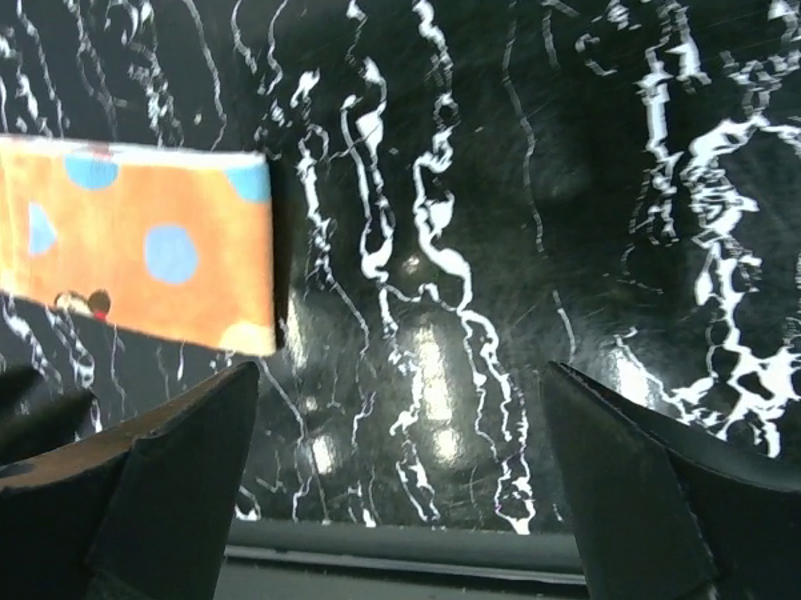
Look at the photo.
Give the straight-line distance between the towel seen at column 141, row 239 and the tool tip. 0.272 m
